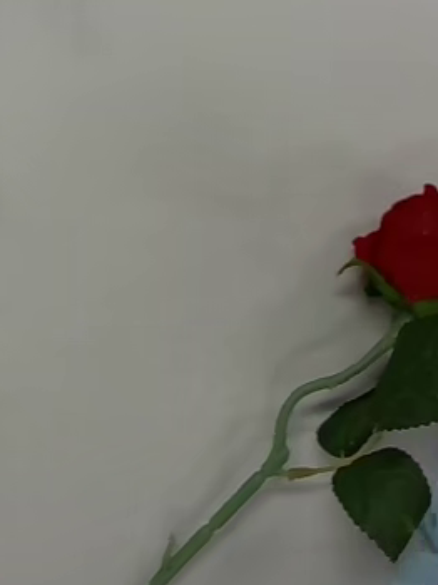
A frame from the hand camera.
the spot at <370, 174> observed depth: 32.2 centimeters
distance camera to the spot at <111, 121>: 30.3 centimeters
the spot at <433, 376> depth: 25.1 centimeters
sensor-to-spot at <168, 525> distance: 28.6 centimeters
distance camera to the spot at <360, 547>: 29.9 centimeters
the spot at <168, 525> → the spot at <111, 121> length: 18.2 centimeters
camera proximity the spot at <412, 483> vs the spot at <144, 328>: The spot at <412, 483>
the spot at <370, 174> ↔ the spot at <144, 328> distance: 13.2 centimeters
